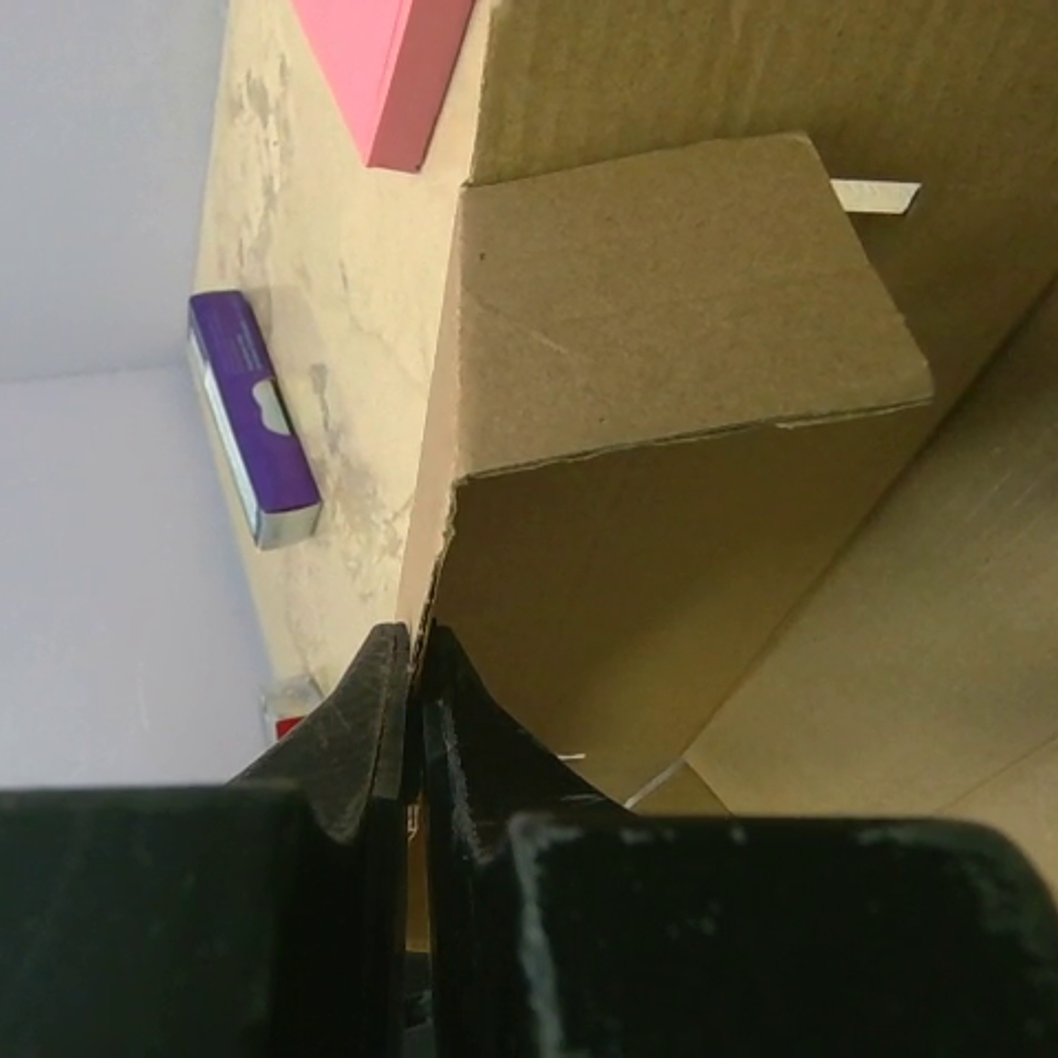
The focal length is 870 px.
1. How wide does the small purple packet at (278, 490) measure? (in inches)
1.9 in
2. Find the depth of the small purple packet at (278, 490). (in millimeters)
556 mm
